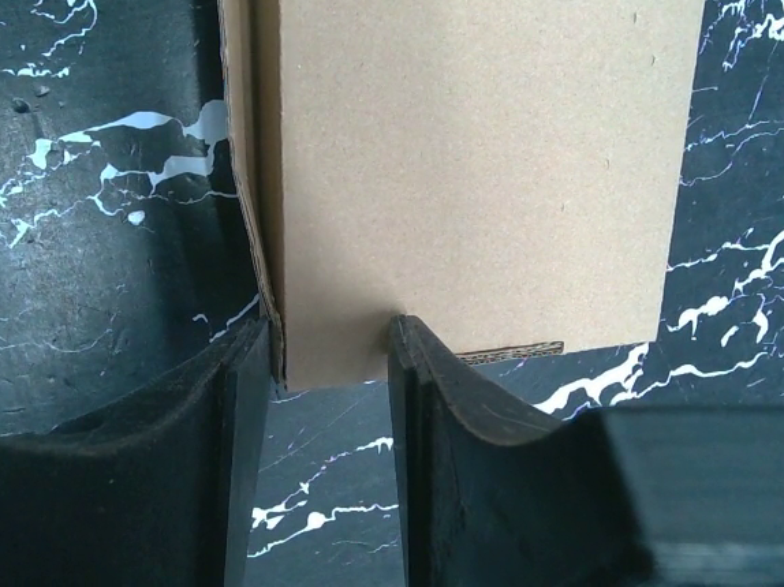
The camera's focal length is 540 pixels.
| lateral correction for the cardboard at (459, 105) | right by 0.035 meters |
